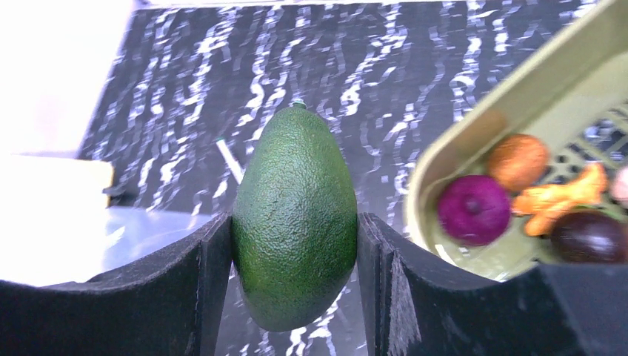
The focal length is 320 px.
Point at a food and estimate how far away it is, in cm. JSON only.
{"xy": [474, 203], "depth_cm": 31.9}
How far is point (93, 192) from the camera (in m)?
0.564
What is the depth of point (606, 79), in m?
0.372
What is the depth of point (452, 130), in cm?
26.0
